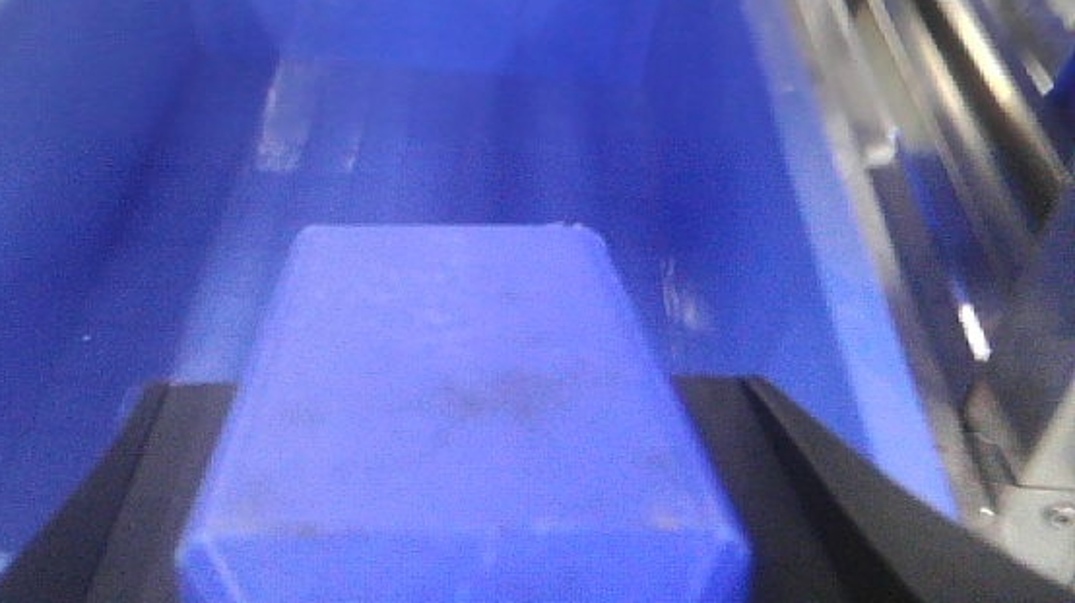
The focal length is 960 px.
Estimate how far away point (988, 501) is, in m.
0.419
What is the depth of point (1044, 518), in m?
0.411
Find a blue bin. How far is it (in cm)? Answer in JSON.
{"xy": [253, 31], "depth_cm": 65.4}
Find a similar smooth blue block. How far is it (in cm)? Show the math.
Position in the image: (460, 481)
Edges: (218, 452), (701, 452)
Span in pixels = 701 − 218 = 483 px
True span ≈ 3.7 cm
Distance from the camera = focal length × true span / span in pixels = 960 × 3.7 / 483 = 7.4 cm
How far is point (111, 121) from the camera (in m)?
0.523
